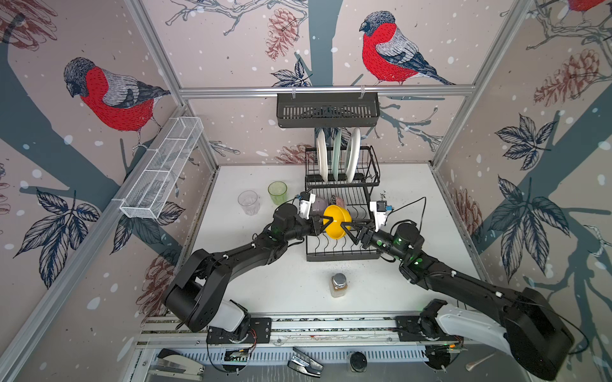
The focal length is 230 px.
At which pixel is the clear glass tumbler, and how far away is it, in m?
(248, 200), 1.049 m
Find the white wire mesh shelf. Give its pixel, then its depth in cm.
(173, 146), 86.9 cm
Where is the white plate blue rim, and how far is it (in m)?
(353, 157), 0.770 m
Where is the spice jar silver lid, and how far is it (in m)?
(339, 286), 0.734 m
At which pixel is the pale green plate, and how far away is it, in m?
(337, 148), 0.777 m
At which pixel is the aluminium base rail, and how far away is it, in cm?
(354, 329), 76.1 cm
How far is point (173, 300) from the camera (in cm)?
44.4
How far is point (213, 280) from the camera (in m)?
0.444
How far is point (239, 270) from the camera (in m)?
0.519
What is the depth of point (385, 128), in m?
1.115
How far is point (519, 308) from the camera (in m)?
0.451
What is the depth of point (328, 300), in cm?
81.6
